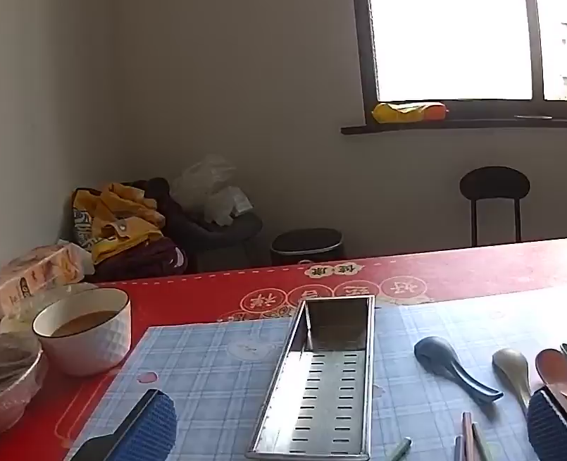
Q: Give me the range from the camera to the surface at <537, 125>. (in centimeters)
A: about 133.9 cm
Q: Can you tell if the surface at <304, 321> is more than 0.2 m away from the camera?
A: yes
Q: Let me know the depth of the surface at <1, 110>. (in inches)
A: about 32.7 in
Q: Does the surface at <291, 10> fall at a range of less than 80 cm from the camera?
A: no
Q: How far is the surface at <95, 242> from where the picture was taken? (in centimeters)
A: about 97.8 cm
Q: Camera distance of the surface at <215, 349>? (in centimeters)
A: about 54.5 cm
